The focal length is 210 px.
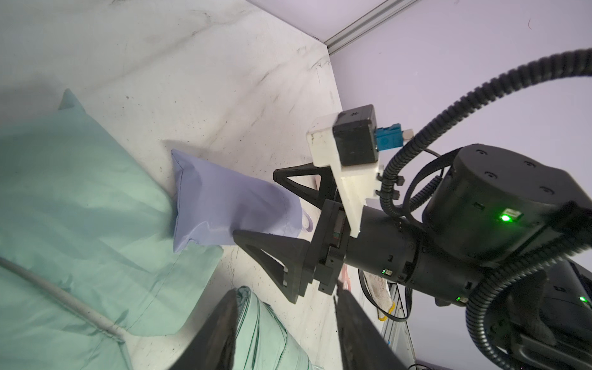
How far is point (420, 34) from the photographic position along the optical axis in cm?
51.8

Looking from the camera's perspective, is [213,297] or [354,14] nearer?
[213,297]

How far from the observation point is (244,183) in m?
0.24

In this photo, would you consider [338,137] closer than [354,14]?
Yes

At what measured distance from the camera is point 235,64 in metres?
0.29

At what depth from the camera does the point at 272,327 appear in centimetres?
21.6

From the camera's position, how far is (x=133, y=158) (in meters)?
0.18

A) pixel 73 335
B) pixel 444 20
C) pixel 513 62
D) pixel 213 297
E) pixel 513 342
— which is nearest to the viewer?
pixel 73 335

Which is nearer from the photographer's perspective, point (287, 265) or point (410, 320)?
point (287, 265)

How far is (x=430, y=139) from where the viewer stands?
0.12 metres

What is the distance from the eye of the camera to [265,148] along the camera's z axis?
0.32 metres

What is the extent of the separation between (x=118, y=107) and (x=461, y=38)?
2.146 feet

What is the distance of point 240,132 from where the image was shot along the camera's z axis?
0.928ft

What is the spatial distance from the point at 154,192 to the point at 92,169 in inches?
1.74

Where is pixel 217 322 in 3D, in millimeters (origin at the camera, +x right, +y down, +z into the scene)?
(-27, 44, 74)

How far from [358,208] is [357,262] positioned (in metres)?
0.06

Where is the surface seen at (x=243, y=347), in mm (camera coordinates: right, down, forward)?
(-46, 134, 190)

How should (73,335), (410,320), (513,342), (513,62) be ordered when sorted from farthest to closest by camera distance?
(410,320), (513,62), (513,342), (73,335)

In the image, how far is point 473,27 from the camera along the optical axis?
0.47 meters

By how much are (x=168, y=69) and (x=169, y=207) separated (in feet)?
0.44

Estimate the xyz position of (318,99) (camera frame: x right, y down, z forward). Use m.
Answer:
(0.051, -0.184, 0.488)

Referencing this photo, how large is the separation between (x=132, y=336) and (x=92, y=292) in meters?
0.04

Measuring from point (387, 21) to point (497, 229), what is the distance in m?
0.59
